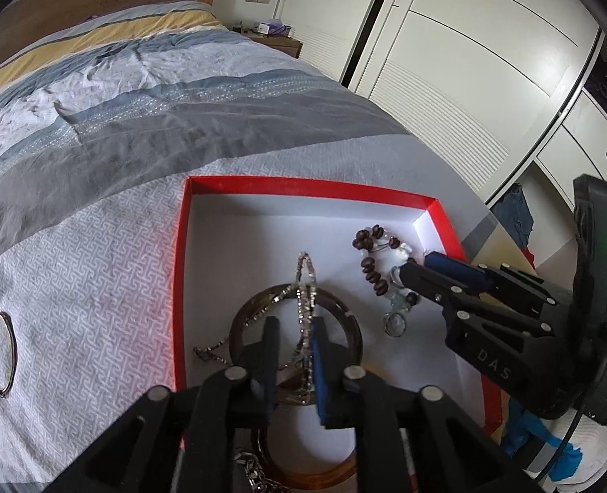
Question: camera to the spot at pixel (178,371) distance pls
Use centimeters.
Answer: 9.3 cm

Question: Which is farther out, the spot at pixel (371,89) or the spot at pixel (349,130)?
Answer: the spot at pixel (371,89)

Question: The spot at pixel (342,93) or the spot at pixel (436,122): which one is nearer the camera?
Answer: the spot at pixel (342,93)

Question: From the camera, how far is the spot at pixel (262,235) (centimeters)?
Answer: 17.7 cm

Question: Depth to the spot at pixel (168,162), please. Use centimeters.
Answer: 19.5 cm

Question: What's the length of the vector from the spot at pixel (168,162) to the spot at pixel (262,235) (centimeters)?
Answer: 11.5 cm

